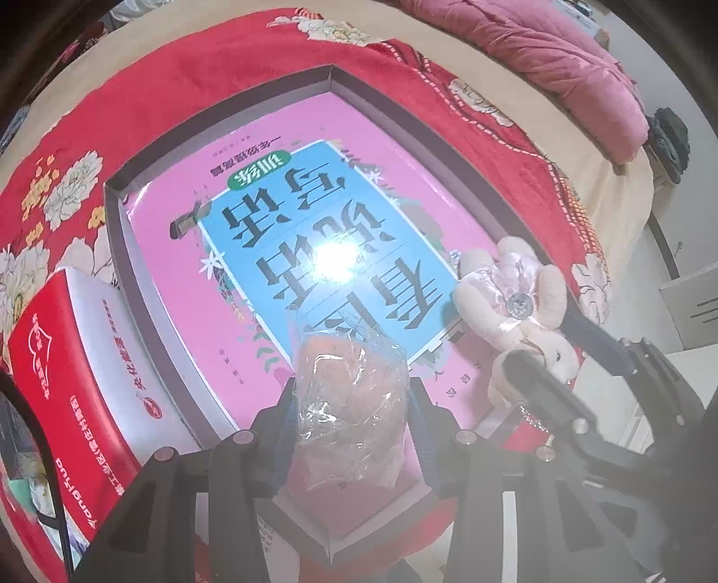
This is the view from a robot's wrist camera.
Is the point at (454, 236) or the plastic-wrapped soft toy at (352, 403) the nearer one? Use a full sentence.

In the depth comparison of the point at (454, 236) and the plastic-wrapped soft toy at (352, 403), the closer one is the plastic-wrapped soft toy at (352, 403).

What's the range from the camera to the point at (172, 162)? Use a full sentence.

The camera is separated from the point at (172, 162) by 15.9 centimetres.

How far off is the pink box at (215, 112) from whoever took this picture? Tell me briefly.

The pink box at (215, 112) sits 15.7 centimetres from the camera.

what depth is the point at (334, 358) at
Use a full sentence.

From the viewpoint of this photo, the point at (334, 358) is 9.5 centimetres away.

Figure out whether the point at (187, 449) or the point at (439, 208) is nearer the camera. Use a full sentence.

Depth-wise, of the point at (439, 208) and the point at (187, 449), the nearer is the point at (187, 449).

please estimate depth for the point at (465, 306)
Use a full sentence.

Along the camera's viewing axis, the point at (465, 306) is 13.9 centimetres out.

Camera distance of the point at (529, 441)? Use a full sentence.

From the lens, the point at (529, 441) is about 16.1 centimetres away.

